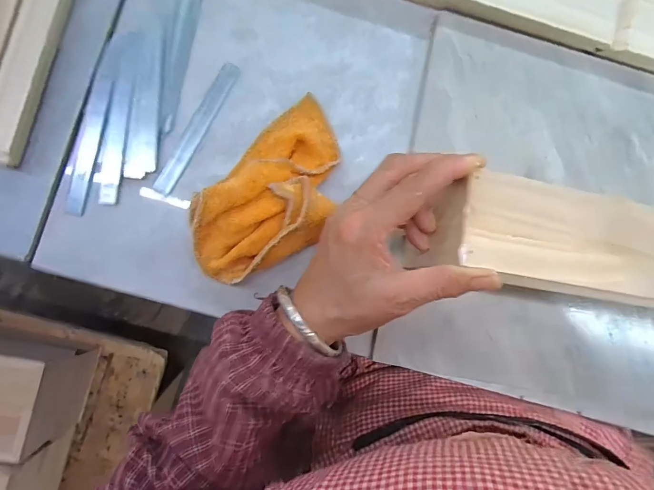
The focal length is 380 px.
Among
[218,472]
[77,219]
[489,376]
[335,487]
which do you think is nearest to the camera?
[335,487]

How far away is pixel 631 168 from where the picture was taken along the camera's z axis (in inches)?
13.53

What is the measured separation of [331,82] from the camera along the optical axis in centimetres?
32.0

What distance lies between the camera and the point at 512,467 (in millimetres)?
175

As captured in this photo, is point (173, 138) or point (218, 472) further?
point (173, 138)

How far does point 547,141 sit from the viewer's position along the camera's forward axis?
1.089 feet

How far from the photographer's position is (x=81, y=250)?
28.7 cm

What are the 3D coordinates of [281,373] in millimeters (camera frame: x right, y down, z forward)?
(-27, 74, 222)

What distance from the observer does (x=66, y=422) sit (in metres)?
0.469

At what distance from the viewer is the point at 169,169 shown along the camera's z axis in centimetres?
29.7

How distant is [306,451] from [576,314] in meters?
0.255

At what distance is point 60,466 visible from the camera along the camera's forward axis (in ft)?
1.588

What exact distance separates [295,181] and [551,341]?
0.837 feet

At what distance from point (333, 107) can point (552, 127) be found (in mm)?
191

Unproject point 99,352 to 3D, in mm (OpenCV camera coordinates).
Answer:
(-301, 142, 504)

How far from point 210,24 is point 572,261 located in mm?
313

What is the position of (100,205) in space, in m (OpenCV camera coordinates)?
(-0.173, -0.030, 0.291)

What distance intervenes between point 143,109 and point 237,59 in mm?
83

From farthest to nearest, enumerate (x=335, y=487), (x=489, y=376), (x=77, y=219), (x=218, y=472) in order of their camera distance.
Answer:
(x=489, y=376)
(x=77, y=219)
(x=218, y=472)
(x=335, y=487)

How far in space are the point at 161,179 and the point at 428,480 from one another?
264 mm

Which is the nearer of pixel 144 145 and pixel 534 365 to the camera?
pixel 144 145

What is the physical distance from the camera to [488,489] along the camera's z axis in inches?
6.29

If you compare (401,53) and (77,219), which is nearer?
(77,219)
